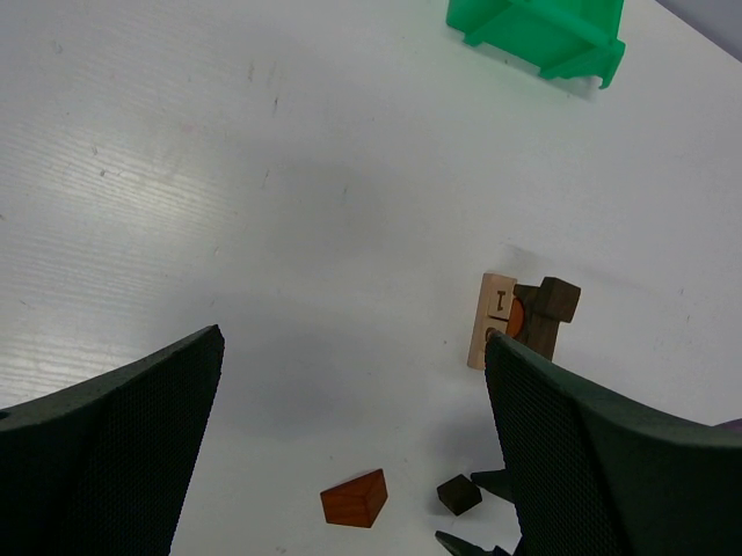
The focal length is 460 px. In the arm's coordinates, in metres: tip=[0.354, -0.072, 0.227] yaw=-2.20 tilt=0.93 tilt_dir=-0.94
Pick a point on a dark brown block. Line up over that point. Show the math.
Dark brown block: at (354, 504)
Where the gripper would land: (255, 298)
Error right in the image ~ 0.078 m
Error up in the image ~ -0.170 m
Image right, in the arm's axes = (cos(yaw), sin(yaw)) = (cos(-2.20), sin(-2.20)) = (-0.589, -0.808)
Image up, in the arm's axes = (-sin(yaw), cos(yaw)) = (0.808, -0.589)
Move = error right * image right + error up * image up = 0.078 * (-0.589, -0.808) + (-0.170) * (0.808, -0.589) = (-0.183, 0.037) m
Target = tip + move = (0.354, -0.072) + (-0.183, 0.037) = (0.171, -0.035) m
Distance to move = sqrt((-0.183)**2 + 0.037**2) = 0.187 m
Lined up before the move (within 0.02 m)? 0.187 >= 0.02, so no
